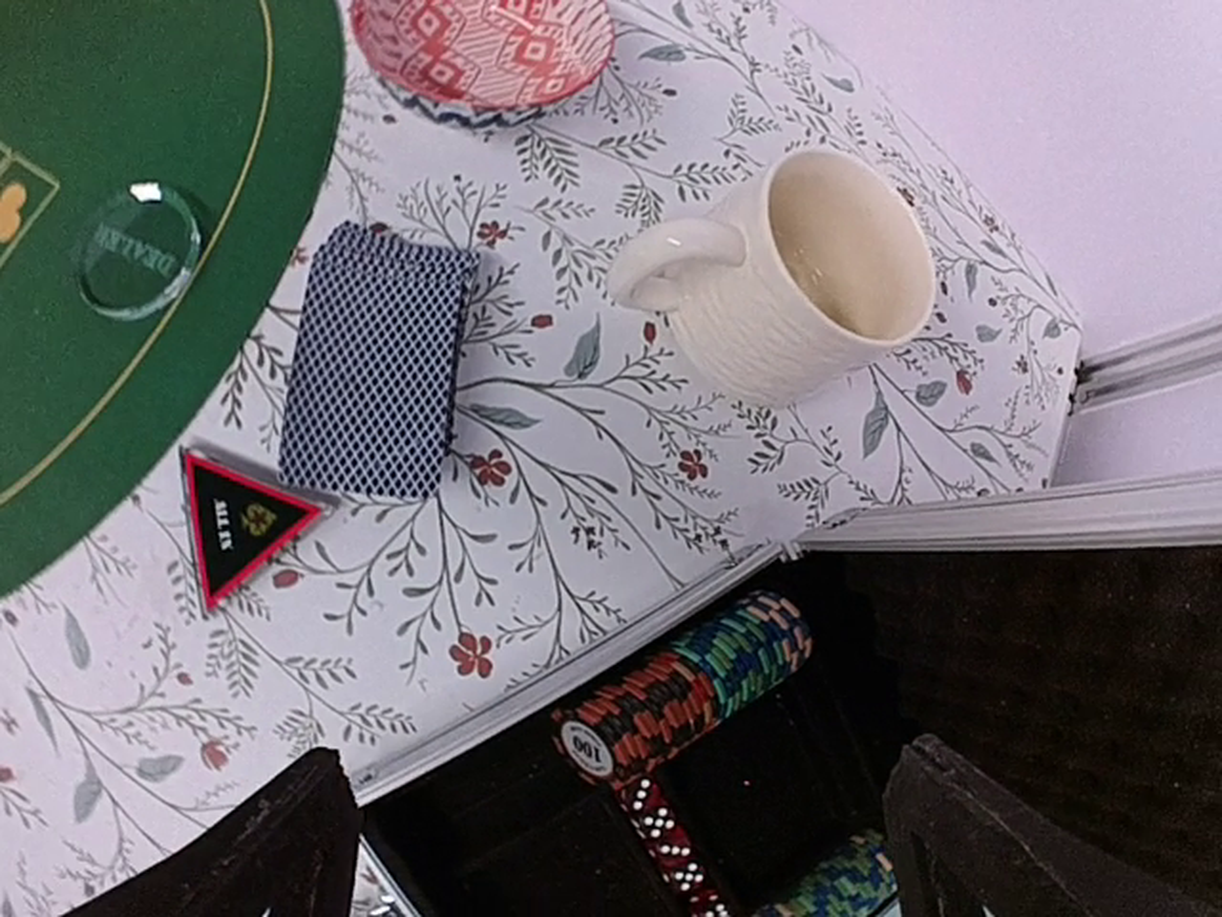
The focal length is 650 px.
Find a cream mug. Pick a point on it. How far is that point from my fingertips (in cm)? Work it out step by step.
Where the fingertips would meet: pixel (622, 788), depth ≈ 9.3 cm
Cream mug: pixel (787, 287), depth ≈ 22.3 cm
Ahead = object depth − fingertip depth = 22.3 − 9.3 = 13.0 cm
Right of the fingertips ≈ 6.1 cm
Down from the fingertips ≈ -11.2 cm
Distance = √(ahead² + right² + down²) = √(13.0² + 6.1² + (-11.2)²) = 18.2 cm
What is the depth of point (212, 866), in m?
0.056
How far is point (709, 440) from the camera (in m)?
0.296
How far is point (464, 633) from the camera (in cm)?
24.7
